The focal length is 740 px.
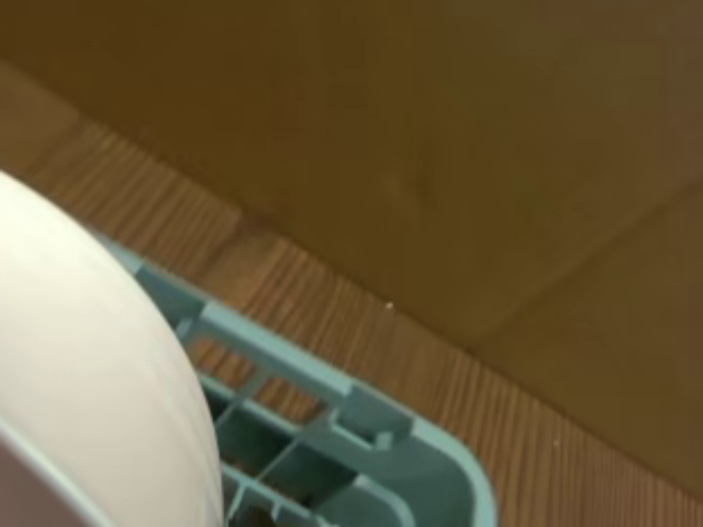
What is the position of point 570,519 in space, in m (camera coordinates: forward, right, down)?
(0.447, 0.123, 0.147)

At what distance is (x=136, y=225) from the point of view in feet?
1.366

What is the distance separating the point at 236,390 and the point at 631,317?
0.247m

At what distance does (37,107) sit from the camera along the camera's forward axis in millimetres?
432

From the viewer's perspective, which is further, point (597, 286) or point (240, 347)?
point (597, 286)

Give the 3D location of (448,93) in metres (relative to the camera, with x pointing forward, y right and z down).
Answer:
(0.384, 0.046, -0.085)

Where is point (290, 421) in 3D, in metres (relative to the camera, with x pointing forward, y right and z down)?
(0.304, -0.026, 0.066)

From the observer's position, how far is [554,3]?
1.138 feet

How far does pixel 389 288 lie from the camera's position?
0.472 m

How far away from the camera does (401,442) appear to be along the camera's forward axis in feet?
0.973

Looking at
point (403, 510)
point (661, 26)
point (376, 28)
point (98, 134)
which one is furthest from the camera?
point (98, 134)

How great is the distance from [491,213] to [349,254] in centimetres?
9.1

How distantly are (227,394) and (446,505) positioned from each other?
0.097m

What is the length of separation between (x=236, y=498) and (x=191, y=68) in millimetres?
237

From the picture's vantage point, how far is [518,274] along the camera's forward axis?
44.0 centimetres

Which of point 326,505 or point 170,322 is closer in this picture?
point 170,322

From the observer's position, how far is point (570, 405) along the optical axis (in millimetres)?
491

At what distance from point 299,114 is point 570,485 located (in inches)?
10.70

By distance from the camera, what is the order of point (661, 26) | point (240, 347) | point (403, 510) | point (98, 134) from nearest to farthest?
point (240, 347), point (403, 510), point (661, 26), point (98, 134)

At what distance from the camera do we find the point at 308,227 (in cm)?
45.9

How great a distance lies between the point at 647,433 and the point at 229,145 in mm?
312

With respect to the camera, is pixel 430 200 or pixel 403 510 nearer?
pixel 403 510

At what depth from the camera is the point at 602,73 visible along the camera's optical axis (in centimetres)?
36.1
